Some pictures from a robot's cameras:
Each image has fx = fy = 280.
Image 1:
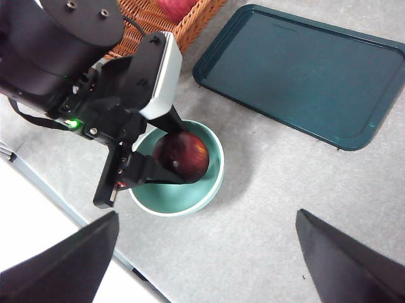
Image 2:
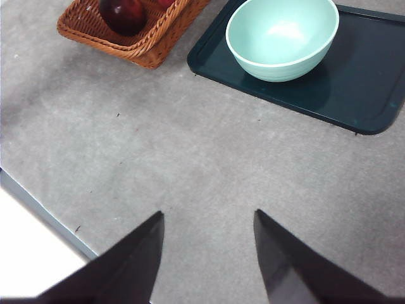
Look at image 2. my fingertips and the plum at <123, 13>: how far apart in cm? The straight-line distance between the gripper tips and the plum at <123, 13> is 39.1 cm.
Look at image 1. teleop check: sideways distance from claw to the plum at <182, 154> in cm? For the fingers to line up with the plum at <182, 154>, the hand should shift 2.6 cm to the left.
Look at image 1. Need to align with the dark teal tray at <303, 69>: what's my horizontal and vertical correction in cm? Pointing the fingers straight at the dark teal tray at <303, 69> calls for a shift of 13.1 cm to the right and 3.4 cm up.
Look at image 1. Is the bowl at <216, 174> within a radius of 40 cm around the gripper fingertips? yes
